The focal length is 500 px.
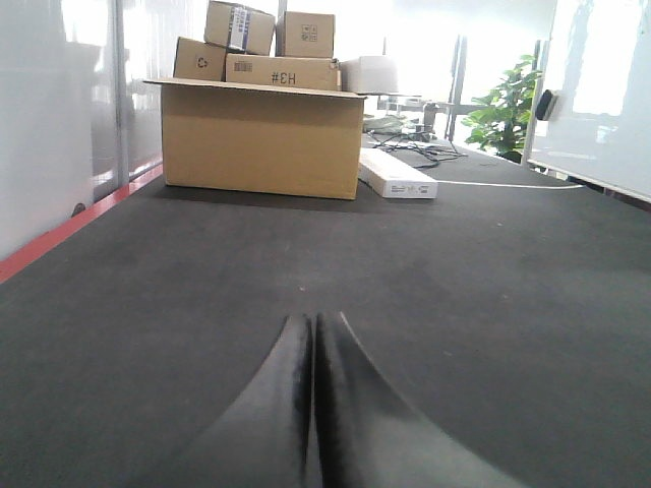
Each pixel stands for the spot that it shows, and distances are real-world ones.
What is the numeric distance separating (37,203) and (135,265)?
9.54 inches

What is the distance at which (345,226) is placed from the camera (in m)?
0.951

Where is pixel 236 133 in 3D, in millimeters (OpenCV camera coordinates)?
(-175, -195, 1108)

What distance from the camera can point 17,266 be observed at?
658 millimetres

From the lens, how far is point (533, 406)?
43.9 cm

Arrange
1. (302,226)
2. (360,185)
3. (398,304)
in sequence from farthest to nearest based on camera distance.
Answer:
(360,185) → (302,226) → (398,304)

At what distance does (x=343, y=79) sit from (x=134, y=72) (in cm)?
53.4

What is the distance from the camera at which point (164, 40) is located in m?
1.531

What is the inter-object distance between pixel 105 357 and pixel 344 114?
761mm

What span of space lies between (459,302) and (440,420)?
0.252 meters

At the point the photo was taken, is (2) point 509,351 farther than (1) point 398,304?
No

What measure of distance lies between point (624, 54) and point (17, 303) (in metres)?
1.611

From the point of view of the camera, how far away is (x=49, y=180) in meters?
0.839

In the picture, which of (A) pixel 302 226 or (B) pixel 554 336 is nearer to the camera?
(B) pixel 554 336

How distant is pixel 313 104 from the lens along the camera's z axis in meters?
1.077

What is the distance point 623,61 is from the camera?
145.6cm

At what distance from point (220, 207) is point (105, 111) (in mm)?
345

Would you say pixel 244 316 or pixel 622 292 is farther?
pixel 622 292

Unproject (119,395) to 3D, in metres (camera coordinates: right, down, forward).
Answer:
(-0.160, 0.142, 0.412)

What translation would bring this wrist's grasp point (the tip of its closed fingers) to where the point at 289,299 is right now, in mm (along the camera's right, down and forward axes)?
(-33, 65, 493)

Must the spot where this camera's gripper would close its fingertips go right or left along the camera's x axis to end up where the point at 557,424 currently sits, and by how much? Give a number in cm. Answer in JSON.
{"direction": "right", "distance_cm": 19.8}

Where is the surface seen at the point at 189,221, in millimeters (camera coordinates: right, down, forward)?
(-228, -1, 907)

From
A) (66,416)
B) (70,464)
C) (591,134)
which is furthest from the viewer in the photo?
(591,134)

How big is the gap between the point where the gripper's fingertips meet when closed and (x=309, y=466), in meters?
0.270

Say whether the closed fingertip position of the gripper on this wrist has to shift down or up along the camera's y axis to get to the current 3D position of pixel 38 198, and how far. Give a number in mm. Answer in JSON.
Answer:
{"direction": "up", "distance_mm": 67}

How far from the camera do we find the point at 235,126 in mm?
1101

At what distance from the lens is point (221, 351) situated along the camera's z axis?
48.9 centimetres
